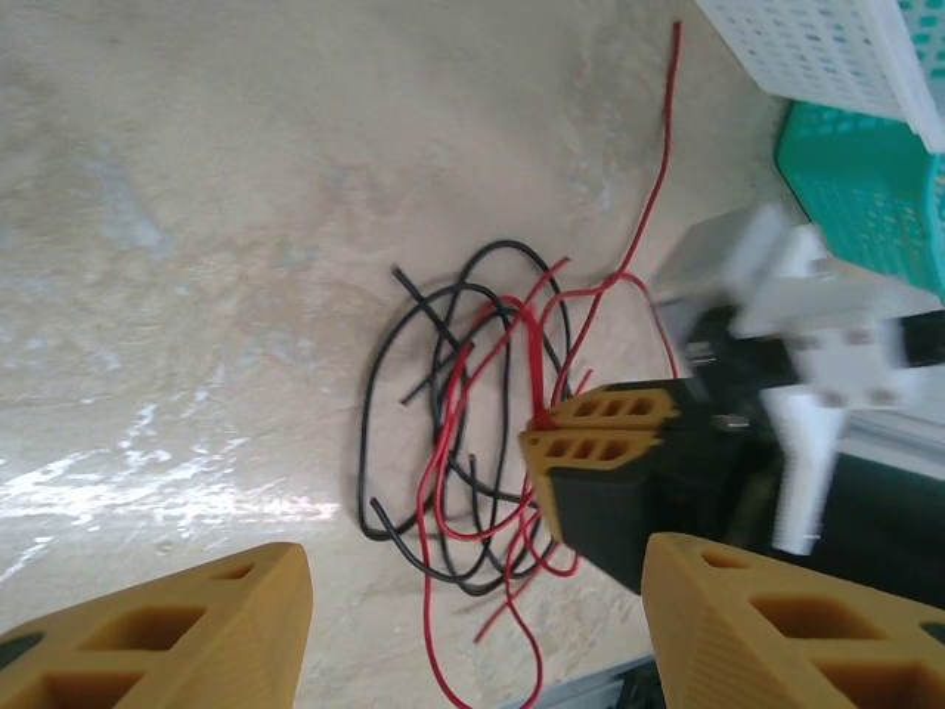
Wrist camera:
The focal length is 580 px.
side shift to align with the teal basket near (864, 177): Right 252 millimetres.
fingertip move to the white basket near (851, 55) (L/R, U/D, F/B): Right 179 millimetres, up 79 millimetres, forward 235 millimetres.
up/down move to align with the teal basket near (864, 177) (tool frame): Up 11 millimetres.
the teal basket near (864, 177) offset from the gripper tips along pointing direction: 309 millimetres.
